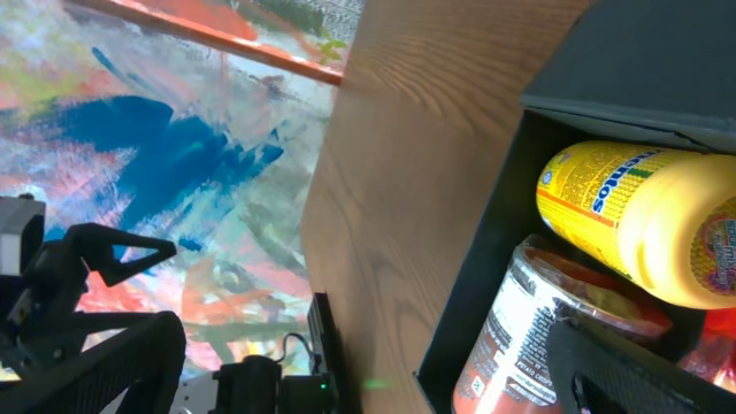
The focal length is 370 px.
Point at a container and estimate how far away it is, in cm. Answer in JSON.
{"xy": [637, 200], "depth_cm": 13.2}
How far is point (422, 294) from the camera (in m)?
0.392
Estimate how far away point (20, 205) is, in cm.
25.5
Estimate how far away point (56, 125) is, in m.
0.828
